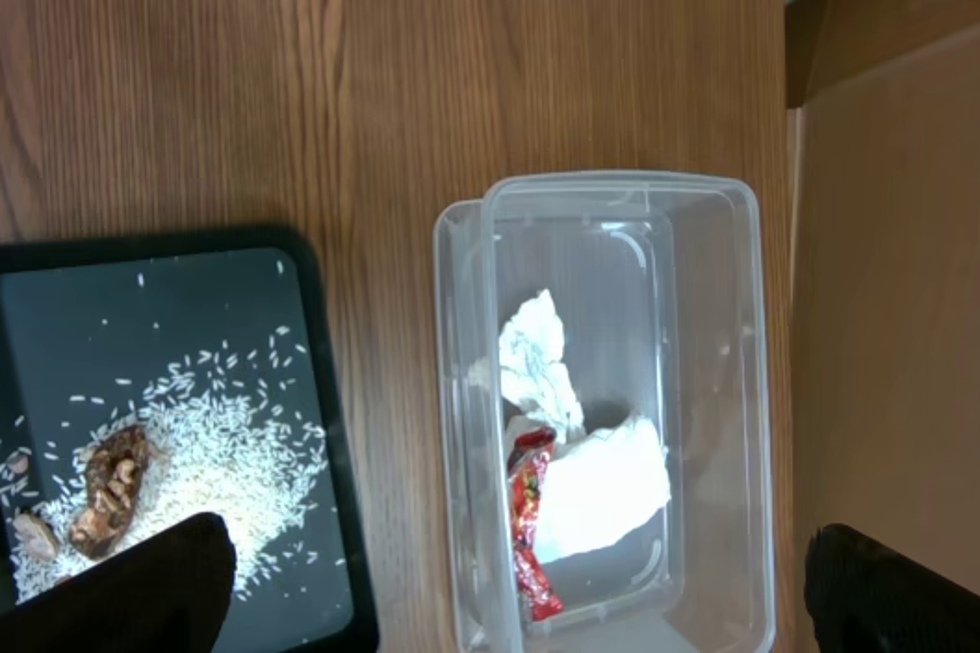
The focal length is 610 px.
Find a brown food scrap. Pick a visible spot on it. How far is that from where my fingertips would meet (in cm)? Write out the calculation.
Where the fingertips would meet: pixel (519, 549), depth ≈ 9.5 cm
Brown food scrap: pixel (119, 457), depth ≈ 32.0 cm
Ahead = object depth - fingertip depth = 32.0 - 9.5 = 22.5 cm
Right of the fingertips ≈ -21.6 cm
Down from the fingertips ≈ 3.1 cm
Total distance = √(ahead² + right² + down²) = √(22.5² + (-21.6)² + 3.1²) = 31.3 cm
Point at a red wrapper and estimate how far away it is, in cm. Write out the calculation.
Position in the image: (535, 444)
Edges: (530, 433), (538, 620)
Size in pixels = √((538 - 530)² + (620 - 433)²) = 187 px
Real size ≈ 12.7 cm
Distance = focal length · real size / size in pixels = 610 · 12.7 / 187 = 41.4 cm
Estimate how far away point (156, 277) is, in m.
0.339
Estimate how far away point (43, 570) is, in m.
0.320
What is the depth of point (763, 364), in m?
0.396
